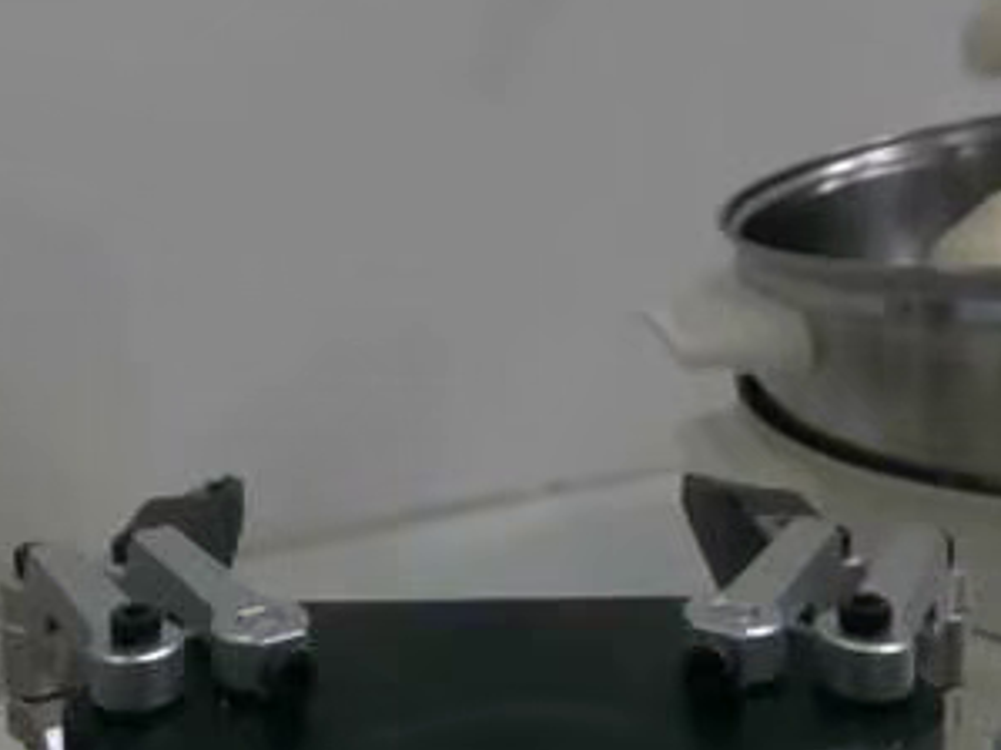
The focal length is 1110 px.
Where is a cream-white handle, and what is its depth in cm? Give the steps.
Location: (728, 329)
Opposite edges: (647, 316), (808, 325)
Size in pixels = sqrt((808 - 647)**2 + (325 - 316)**2) = 161 px
Physical size ~ 6.4 cm
Depth = focal length * physical size / size in pixels = 1110 * 6.4 / 161 = 44.1 cm
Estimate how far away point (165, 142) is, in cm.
72.2
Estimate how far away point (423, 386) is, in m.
0.754
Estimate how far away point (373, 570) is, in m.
0.707
